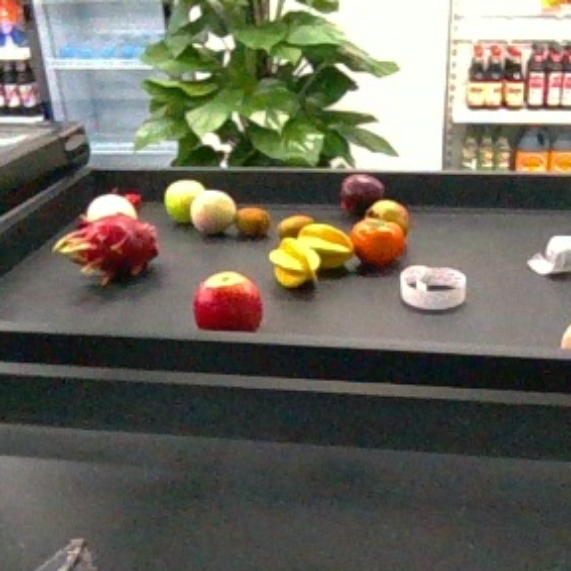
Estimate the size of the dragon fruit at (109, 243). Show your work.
True size ≈ 12.6 cm
Edges: (80, 221), (145, 269)
Size in the image = √((145 - 80)² + (269 - 221)²) = 81 px
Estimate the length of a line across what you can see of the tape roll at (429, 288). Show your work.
True size ≈ 9.2 cm
Edges: (401, 288), (464, 288)
Size in the image = 464 - 401 = 63 px
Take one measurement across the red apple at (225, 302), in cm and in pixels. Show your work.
True size ≈ 8.6 cm
Edges: (195, 302), (260, 302)
Size in the image = 260 - 195 = 65 px
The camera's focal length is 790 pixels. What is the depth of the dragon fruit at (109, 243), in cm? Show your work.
Distance = focal length · true size / size in the image = 790 · 12.6 / 81 = 122.9 cm
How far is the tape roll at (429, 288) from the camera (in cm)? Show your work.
Distance = focal length · true size / size in the image = 790 · 9.2 / 63 = 115.4 cm
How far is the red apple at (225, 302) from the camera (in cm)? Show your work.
Distance = focal length · true size / size in the image = 790 · 8.6 / 65 = 104.5 cm
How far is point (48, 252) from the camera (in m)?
1.345
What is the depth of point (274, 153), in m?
2.137
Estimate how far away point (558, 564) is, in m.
0.693
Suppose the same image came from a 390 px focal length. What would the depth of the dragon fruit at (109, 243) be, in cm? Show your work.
Distance = focal length · true size / size in the image = 390 · 12.6 / 81 = 60.7 cm
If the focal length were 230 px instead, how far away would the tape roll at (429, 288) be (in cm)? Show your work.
Distance = focal length · true size / size in the image = 230 · 9.2 / 63 = 33.6 cm
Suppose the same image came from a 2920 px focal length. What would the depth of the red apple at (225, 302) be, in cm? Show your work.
Distance = focal length · true size / size in the image = 2920 · 8.6 / 65 = 386.3 cm
